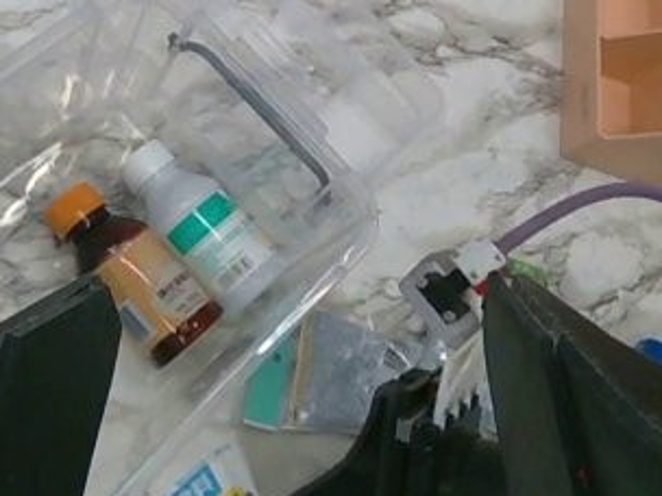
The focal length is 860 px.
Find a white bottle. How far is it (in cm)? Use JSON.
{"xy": [192, 212], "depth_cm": 44.0}
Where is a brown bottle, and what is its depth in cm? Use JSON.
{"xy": [164, 305], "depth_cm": 41.8}
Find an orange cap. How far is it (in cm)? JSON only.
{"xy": [81, 196], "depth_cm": 42.9}
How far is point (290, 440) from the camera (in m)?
0.465
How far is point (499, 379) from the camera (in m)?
0.136
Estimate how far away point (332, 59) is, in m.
0.562
